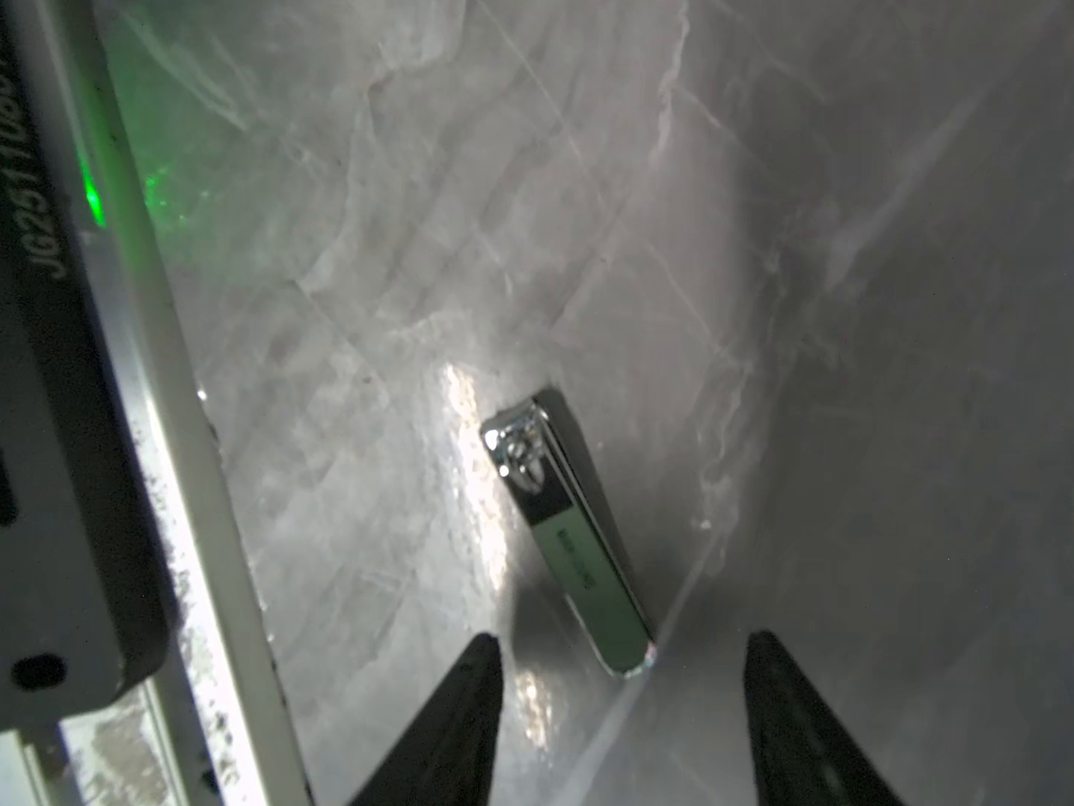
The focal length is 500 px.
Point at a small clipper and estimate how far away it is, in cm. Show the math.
Position in the image: (522, 435)
Edges: (516, 406), (633, 673)
Span in the image = √((633 - 516)² + (673 - 406)²) = 292 px
Real span ≈ 5.8 cm
Depth = focal length · real span / span in the image = 500 · 5.8 / 292 = 9.9 cm
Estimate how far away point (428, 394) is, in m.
0.10
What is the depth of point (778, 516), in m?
0.10
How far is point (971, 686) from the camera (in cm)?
10.6
